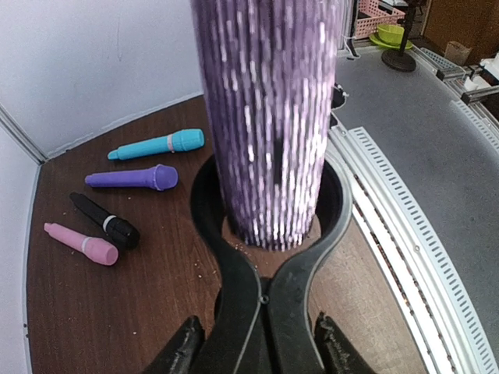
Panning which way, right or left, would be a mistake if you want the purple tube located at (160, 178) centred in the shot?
right
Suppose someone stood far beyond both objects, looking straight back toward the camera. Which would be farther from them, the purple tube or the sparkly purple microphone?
the sparkly purple microphone
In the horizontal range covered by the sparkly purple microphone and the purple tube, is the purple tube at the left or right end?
left
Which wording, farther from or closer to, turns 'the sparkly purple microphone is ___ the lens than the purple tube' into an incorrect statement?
farther from
